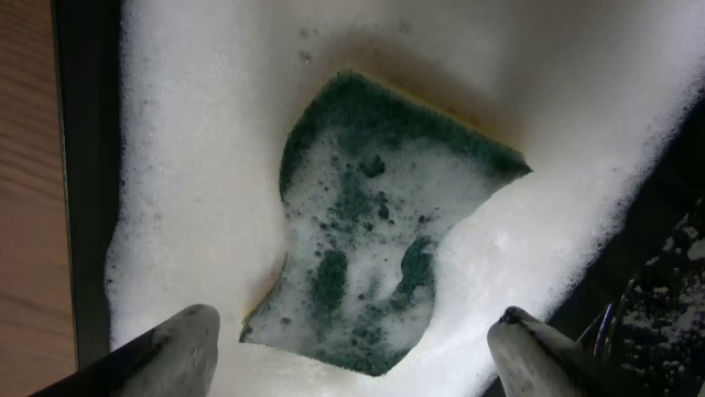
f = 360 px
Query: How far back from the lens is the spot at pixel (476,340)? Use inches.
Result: 6.7 inches
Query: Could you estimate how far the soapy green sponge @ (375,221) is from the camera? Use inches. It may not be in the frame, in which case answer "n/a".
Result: 5.0 inches
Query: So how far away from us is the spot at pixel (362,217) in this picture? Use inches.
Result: 5.0 inches
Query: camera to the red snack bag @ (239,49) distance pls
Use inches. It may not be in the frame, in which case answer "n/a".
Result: n/a
